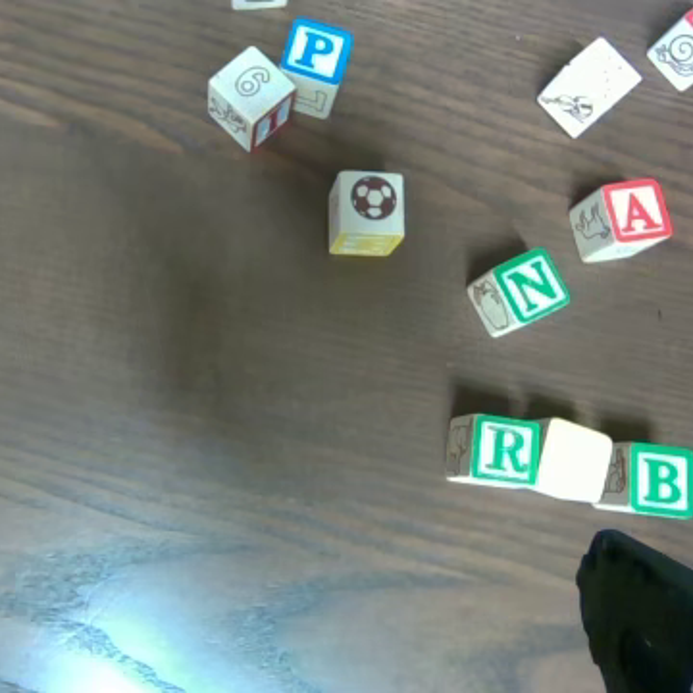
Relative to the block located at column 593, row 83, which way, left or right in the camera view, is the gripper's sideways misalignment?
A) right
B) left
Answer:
B
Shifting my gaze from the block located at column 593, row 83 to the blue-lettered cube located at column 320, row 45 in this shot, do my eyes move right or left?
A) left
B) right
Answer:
A
